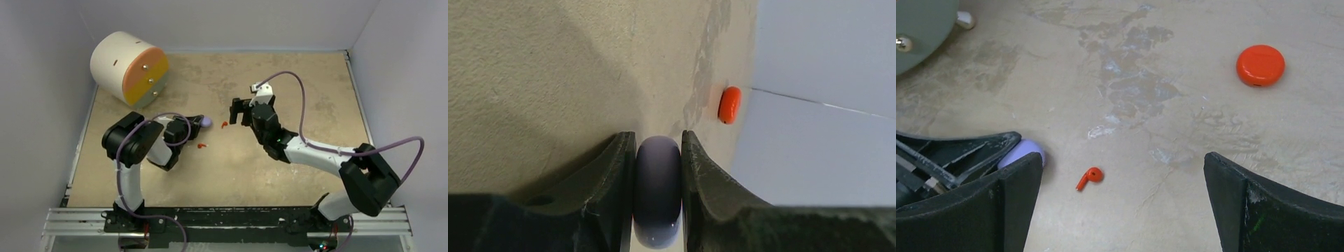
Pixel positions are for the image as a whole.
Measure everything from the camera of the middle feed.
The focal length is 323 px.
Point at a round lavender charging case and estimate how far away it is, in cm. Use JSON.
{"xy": [658, 191], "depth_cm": 11.7}
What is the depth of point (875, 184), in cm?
73.6
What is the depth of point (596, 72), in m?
0.118
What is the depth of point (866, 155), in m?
0.771
